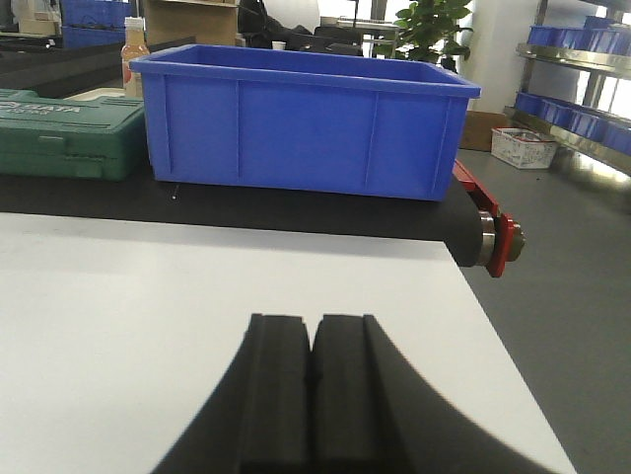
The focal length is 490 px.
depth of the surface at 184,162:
713 millimeters
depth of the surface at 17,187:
702 millimeters
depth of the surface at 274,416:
79 millimeters
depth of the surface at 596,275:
2291 millimeters
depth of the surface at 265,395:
85 millimeters
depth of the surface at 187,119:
687 millimeters
